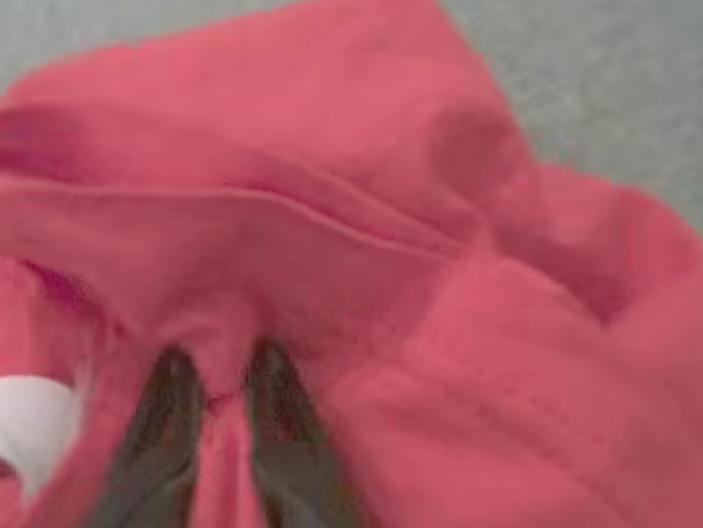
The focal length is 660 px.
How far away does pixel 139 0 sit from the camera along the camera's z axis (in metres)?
0.193

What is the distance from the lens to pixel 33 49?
18.6 centimetres

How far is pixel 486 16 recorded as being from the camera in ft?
0.577

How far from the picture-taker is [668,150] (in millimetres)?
151

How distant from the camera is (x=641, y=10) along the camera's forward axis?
0.174 m

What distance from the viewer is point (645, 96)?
0.159 metres

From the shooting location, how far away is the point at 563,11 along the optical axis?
0.175 m
